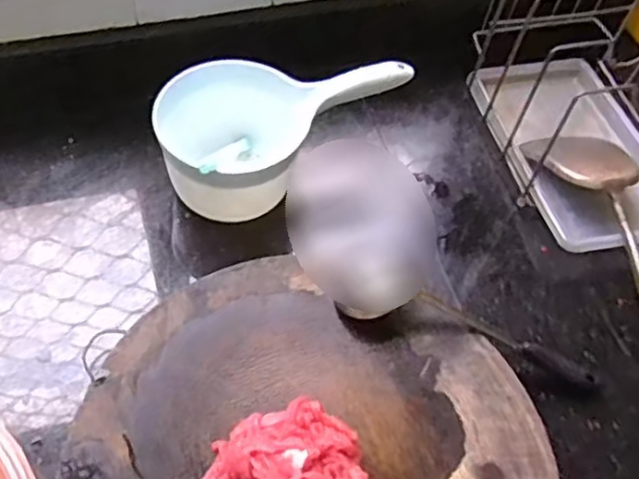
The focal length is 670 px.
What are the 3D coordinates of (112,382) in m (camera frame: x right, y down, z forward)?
(-0.168, 0.116, 0.538)

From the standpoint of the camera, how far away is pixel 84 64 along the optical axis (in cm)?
70.4

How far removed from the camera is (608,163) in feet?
2.290

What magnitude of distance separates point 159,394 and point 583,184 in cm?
45.9

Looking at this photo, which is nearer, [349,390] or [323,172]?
[349,390]

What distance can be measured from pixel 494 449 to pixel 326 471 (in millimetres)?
139

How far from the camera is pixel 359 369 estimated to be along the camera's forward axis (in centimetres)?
56.6

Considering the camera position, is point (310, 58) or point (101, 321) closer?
point (101, 321)

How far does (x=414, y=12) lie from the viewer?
782 mm

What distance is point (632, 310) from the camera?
0.660 m

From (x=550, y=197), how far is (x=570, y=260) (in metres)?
0.069

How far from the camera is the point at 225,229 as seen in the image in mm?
678

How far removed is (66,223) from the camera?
2.208ft

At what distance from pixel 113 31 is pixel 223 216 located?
242 millimetres

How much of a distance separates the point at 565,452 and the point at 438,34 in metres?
0.472

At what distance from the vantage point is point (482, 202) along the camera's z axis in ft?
2.437

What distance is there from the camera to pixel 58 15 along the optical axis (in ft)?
2.222

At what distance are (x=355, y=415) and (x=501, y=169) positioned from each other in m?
0.362

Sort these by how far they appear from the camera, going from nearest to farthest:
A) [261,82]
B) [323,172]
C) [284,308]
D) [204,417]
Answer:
[204,417], [284,308], [261,82], [323,172]

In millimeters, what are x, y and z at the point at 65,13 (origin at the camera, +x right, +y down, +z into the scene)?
(-268, -238, 678)

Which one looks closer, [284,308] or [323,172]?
[284,308]

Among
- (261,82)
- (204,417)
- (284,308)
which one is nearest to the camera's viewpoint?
(204,417)

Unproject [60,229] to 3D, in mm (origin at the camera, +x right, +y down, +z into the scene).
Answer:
(-266, -10, 670)
